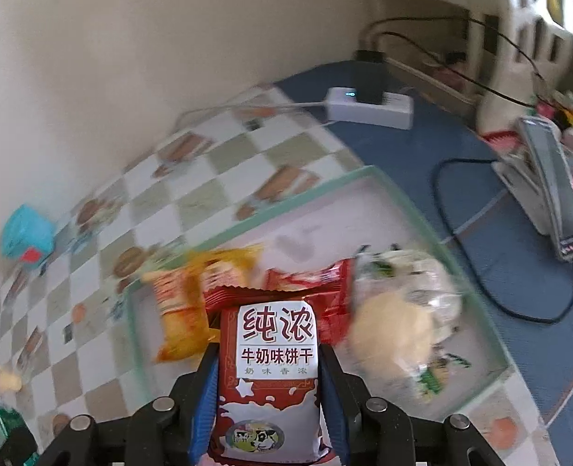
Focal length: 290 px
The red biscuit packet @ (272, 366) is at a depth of 95 mm.
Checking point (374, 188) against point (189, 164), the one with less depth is point (374, 188).
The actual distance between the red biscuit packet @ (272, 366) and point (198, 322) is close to 148 mm.
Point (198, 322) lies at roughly 223 mm from the camera.
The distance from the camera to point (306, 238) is 283 mm.
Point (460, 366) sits 178 mm from the camera.
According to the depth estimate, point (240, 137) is 395 mm from the camera.
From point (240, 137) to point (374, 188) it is 208 mm.
